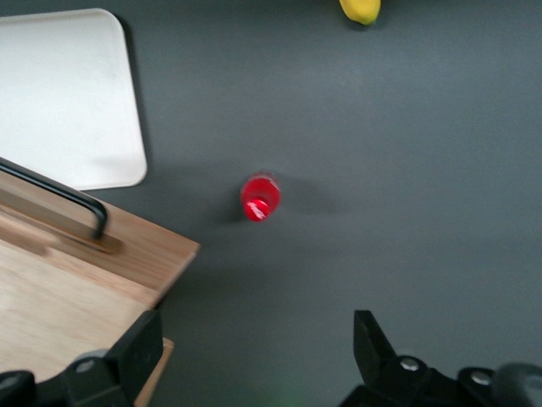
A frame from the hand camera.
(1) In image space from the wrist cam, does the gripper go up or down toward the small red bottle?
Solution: up
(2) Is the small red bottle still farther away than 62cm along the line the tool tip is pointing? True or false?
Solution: false
